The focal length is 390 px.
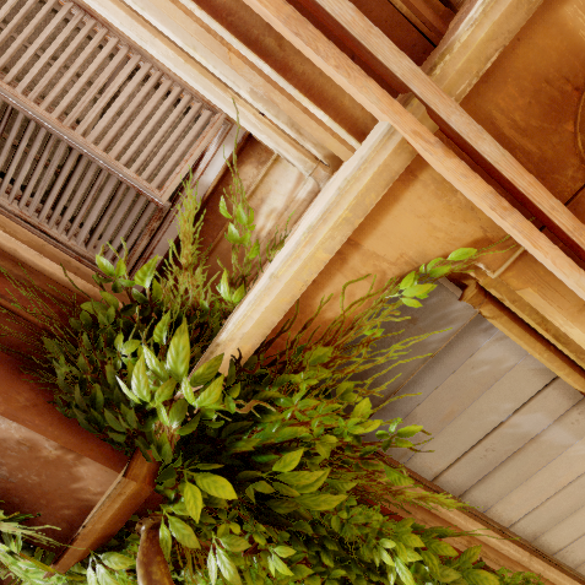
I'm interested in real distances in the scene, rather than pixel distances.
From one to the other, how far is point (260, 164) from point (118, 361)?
127cm

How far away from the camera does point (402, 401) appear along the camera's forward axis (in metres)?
2.58

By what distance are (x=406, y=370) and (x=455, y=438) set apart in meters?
0.76

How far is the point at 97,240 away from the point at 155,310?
0.69 m

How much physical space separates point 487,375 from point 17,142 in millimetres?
3102

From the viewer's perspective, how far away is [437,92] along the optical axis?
143 cm

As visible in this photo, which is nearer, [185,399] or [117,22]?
[117,22]

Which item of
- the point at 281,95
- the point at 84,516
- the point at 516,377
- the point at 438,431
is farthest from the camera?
the point at 438,431

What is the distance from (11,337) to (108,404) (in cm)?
66

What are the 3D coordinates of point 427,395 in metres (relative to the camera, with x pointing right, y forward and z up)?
(0.89, 2.55, -0.68)

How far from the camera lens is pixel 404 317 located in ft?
7.31

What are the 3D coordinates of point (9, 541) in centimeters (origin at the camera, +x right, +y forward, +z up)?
(-155, 221, -136)

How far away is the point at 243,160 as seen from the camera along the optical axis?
2.05 m

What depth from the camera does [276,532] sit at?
2.42 metres

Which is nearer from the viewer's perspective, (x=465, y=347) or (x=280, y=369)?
(x=280, y=369)

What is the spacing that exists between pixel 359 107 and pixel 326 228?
0.55 m

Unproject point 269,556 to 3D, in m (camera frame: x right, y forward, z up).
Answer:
(-0.14, 2.38, -1.59)

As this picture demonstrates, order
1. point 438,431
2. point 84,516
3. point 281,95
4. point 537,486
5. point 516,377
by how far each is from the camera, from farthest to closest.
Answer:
1. point 537,486
2. point 438,431
3. point 516,377
4. point 84,516
5. point 281,95

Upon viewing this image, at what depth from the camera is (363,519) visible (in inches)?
99.6

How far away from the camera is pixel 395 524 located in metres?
2.66

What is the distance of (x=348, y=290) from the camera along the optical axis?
200 centimetres

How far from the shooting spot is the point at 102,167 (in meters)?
2.09

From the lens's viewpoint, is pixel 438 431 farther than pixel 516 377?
Yes
